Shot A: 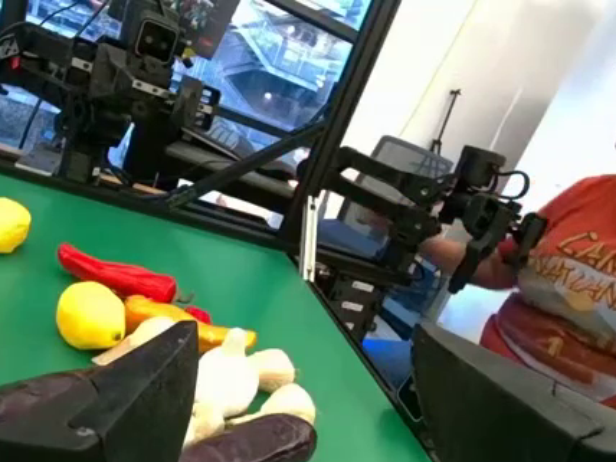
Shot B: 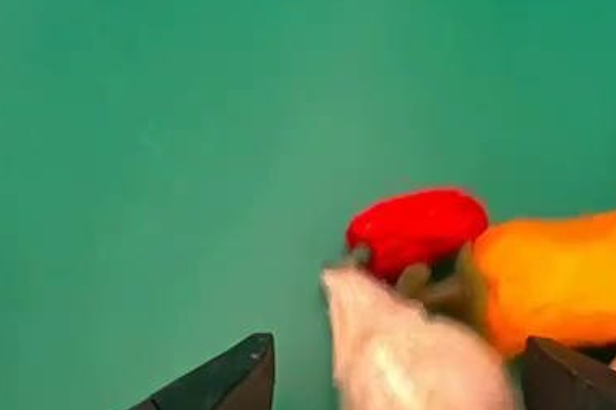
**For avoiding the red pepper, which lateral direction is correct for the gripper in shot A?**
right

